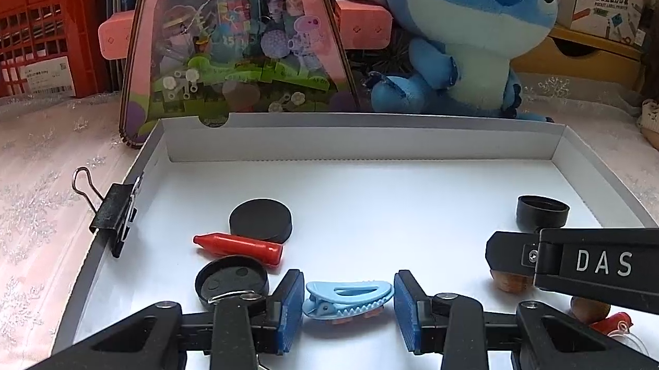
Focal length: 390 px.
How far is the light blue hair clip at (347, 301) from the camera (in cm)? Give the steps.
Actual size ≈ 1.6 cm
Endpoints: (347, 282), (348, 320)
Size in pixels = √((348 − 347)² + (320 − 282)²) = 38 px
Distance = focal length × actual size / size in pixels = 390 × 1.6 / 38 = 16.4 cm
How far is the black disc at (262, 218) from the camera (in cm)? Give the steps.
Actual size ≈ 3.5 cm
Endpoints: (230, 213), (292, 224)
Size in pixels = √((292 − 230)² + (224 − 213)²) = 63 px
Distance = focal length × actual size / size in pixels = 390 × 3.5 / 63 = 21.7 cm
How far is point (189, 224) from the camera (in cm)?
20.4
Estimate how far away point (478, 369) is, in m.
0.066
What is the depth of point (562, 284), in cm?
10.1
